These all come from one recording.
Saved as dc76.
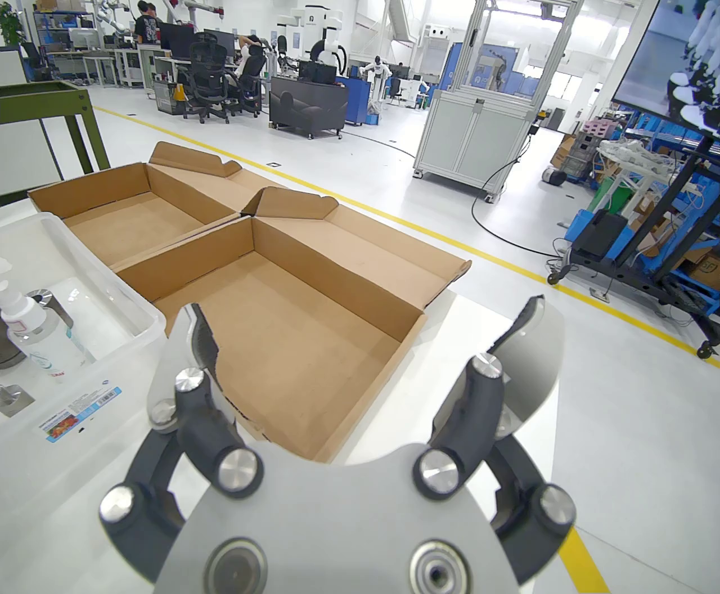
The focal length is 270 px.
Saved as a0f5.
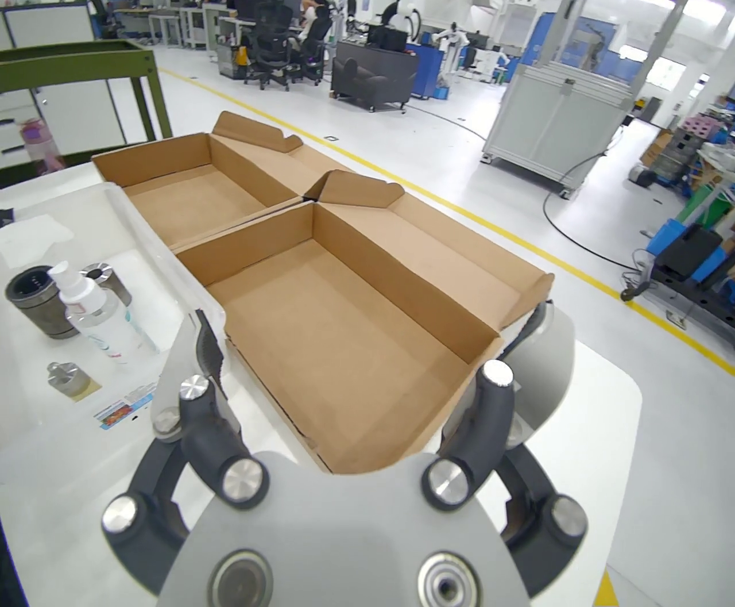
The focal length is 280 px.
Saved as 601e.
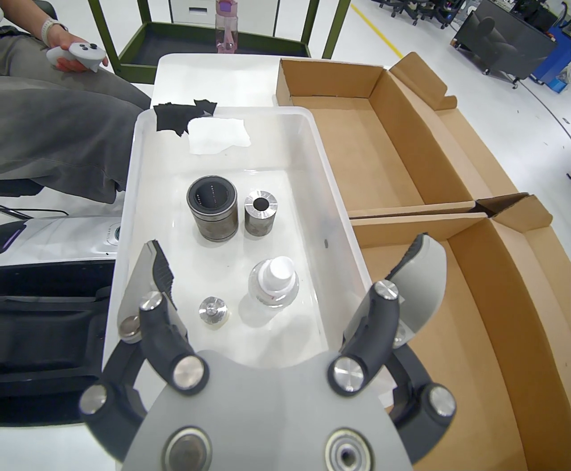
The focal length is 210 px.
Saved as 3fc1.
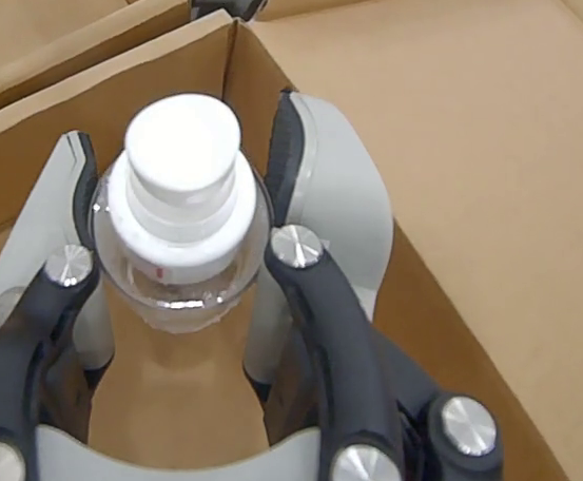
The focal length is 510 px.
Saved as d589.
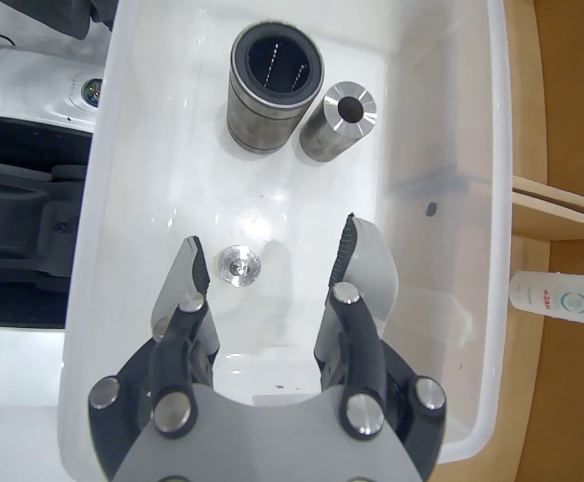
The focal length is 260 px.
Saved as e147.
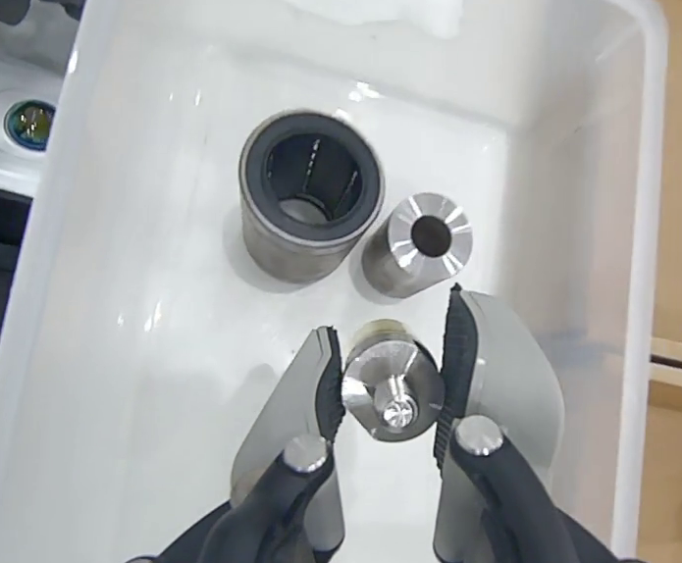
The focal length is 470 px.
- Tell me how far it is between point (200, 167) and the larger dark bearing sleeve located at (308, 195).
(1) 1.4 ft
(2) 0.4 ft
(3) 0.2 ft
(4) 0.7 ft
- (3)
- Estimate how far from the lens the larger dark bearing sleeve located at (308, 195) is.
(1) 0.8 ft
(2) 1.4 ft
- (1)
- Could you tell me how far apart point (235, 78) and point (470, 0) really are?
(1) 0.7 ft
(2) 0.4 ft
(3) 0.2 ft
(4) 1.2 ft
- (2)
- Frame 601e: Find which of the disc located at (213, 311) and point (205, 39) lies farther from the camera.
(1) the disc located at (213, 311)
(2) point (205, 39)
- (2)
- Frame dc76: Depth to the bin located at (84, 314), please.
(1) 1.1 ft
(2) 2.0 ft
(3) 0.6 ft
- (1)
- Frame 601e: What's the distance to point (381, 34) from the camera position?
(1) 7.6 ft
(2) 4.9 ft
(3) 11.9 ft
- (1)
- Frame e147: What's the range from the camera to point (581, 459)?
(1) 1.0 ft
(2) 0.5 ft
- (2)
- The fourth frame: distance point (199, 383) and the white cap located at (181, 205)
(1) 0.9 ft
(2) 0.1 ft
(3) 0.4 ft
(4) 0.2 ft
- (3)
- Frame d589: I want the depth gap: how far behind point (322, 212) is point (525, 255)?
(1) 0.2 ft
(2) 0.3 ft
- (1)
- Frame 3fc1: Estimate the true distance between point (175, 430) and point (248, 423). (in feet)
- 0.1 ft.
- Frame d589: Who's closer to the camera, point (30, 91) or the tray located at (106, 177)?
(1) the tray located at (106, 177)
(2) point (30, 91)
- (1)
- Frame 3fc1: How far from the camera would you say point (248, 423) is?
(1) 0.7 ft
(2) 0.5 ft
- (1)
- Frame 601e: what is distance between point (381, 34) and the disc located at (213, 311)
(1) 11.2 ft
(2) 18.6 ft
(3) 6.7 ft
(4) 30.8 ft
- (1)
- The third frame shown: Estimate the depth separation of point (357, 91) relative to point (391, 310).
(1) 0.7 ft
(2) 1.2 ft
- (2)
